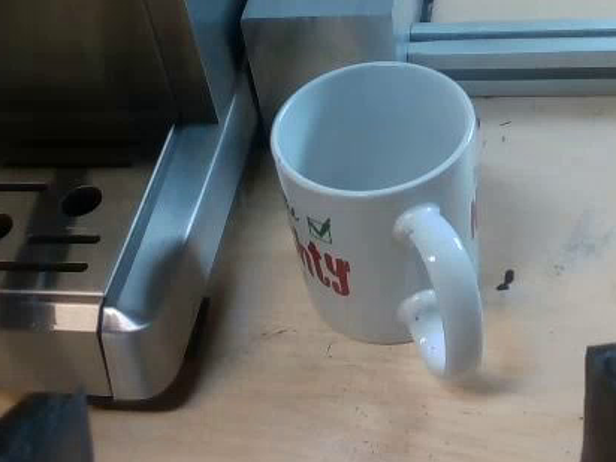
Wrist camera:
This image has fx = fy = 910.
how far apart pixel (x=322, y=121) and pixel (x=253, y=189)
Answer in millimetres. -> 100
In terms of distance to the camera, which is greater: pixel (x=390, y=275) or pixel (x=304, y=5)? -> pixel (x=304, y=5)
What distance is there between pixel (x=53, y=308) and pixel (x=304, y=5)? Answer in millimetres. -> 193
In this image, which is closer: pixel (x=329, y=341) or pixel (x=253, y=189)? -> pixel (x=329, y=341)
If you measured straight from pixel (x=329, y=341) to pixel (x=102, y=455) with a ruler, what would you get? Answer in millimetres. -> 109
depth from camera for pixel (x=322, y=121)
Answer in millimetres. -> 394
